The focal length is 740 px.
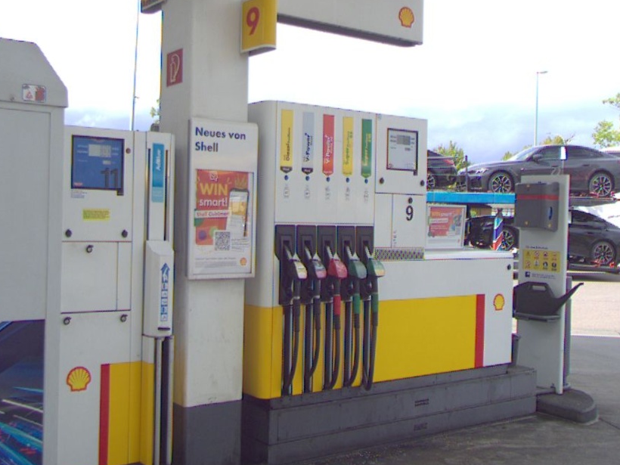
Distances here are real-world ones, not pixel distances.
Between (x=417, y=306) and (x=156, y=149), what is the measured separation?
7.31ft

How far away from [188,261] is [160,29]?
4.37ft

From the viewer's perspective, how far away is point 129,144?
12.8ft

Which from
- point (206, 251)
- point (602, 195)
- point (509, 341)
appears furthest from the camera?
point (602, 195)

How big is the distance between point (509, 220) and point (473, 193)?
15.0m

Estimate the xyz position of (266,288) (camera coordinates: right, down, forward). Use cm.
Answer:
(-27, 32, 445)

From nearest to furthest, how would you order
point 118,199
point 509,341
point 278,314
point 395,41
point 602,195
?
1. point 118,199
2. point 278,314
3. point 395,41
4. point 509,341
5. point 602,195

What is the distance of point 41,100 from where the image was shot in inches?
134

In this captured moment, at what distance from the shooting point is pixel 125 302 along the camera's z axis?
3909 mm

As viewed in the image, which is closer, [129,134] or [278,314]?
[129,134]

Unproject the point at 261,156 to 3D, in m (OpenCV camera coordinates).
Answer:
(-0.29, -0.43, 4.38)

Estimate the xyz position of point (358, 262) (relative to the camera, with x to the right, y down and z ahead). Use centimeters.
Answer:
(30, 18, 486)

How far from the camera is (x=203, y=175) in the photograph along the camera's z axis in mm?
4154

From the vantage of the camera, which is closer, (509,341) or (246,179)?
(246,179)

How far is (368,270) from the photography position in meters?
4.83

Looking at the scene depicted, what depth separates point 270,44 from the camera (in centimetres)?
411

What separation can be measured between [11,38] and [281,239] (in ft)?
6.11

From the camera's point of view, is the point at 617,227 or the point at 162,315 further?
the point at 617,227

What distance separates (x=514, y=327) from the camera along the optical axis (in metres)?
6.69

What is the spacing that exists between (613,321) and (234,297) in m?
9.32

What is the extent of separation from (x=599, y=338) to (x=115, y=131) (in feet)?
27.5

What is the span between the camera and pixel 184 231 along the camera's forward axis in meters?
4.08

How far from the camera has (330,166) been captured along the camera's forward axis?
4.73 metres
